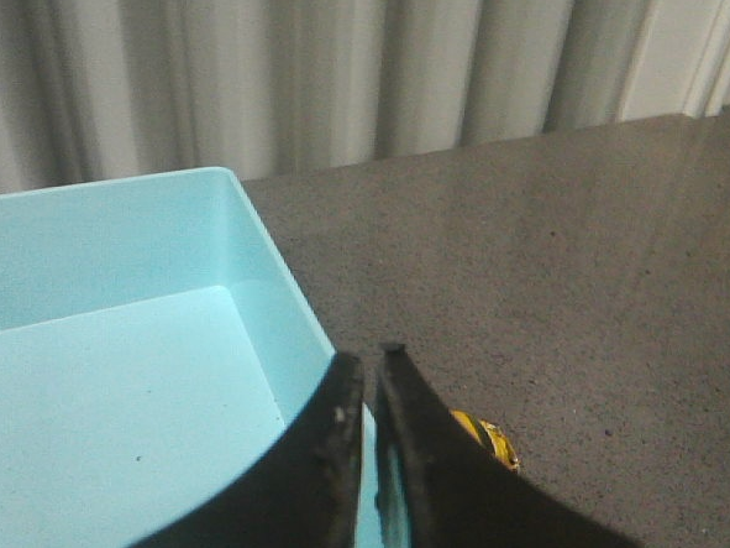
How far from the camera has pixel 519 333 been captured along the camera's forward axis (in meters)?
0.467

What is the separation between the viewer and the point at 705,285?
0.541 meters

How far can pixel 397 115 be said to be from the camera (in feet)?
2.158

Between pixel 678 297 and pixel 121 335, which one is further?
pixel 678 297

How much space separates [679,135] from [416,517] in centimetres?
89.9

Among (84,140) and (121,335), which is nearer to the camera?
(121,335)

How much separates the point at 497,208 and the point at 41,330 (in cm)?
42.4

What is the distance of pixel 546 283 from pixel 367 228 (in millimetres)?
170

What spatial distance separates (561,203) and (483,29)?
0.210m

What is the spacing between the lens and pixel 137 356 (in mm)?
410

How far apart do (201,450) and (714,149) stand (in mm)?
755

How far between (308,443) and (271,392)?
322mm

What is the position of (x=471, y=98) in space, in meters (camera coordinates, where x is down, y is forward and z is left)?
(-0.205, 0.704, -0.124)

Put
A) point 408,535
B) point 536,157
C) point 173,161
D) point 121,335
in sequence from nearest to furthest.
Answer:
1. point 408,535
2. point 121,335
3. point 173,161
4. point 536,157

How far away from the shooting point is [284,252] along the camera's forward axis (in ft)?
1.731

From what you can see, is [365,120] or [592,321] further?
[365,120]

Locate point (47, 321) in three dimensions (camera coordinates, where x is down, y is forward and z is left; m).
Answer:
(0.032, 0.431, 0.221)

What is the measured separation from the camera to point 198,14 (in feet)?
1.720

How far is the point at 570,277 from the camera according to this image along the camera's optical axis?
1.751 ft

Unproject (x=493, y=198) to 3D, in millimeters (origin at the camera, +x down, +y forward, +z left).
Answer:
(-80, 642, -136)

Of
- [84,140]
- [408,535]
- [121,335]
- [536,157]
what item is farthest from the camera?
[536,157]

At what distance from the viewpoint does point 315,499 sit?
6.5cm

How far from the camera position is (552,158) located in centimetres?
73.7
